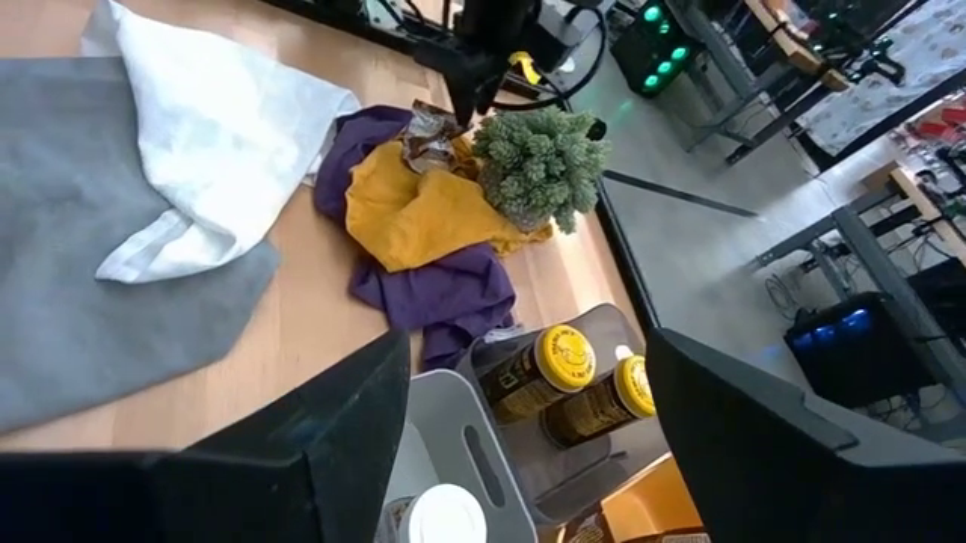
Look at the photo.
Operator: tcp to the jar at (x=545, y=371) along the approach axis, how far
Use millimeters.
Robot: 215mm
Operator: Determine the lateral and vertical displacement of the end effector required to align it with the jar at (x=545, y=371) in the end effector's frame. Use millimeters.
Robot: 39mm to the right / 141mm down
